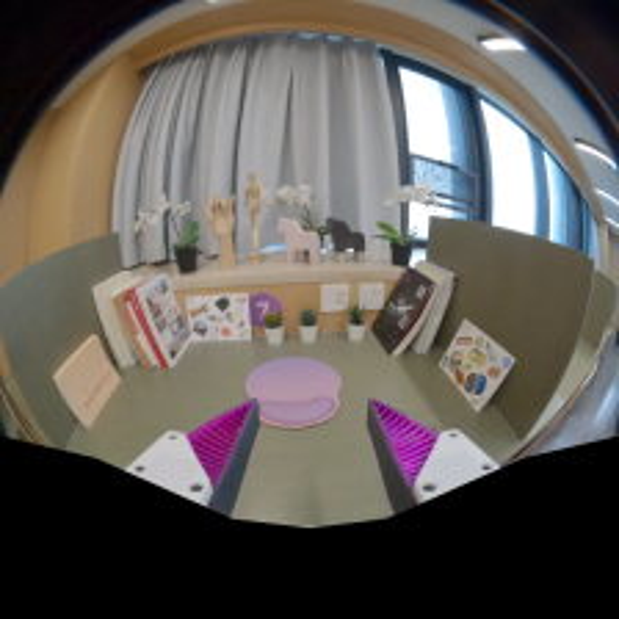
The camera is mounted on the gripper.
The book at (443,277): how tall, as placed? Roughly 24.3cm
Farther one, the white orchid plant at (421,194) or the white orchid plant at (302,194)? The white orchid plant at (302,194)
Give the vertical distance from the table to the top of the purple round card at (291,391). Roughly 2.2cm
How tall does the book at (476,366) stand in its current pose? Roughly 12.6cm
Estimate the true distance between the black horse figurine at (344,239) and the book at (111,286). Roughly 77.0cm
